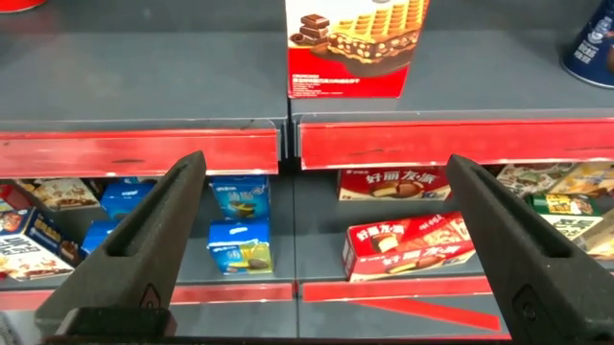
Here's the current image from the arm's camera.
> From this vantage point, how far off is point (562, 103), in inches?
10 in.
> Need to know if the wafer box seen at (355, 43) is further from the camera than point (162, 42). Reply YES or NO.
NO.
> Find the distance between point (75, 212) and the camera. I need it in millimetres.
668 mm.
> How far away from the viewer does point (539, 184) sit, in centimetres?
61 cm.
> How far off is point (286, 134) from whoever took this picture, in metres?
0.26 m.
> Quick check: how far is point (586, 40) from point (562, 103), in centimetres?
6 cm.
